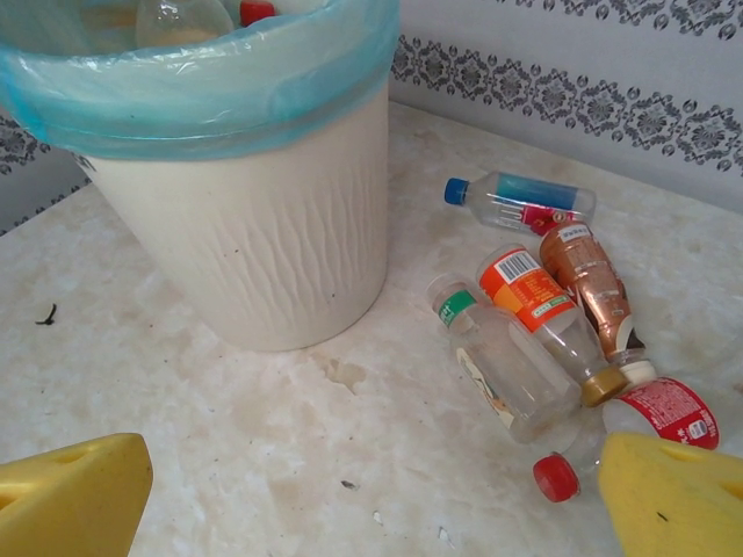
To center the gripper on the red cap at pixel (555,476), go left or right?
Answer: Right, no doubt.
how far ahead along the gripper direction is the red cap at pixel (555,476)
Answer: About 15.9 cm, forward only.
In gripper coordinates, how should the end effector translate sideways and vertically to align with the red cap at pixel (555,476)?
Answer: Shift 12.9 cm right and 18.9 cm down.
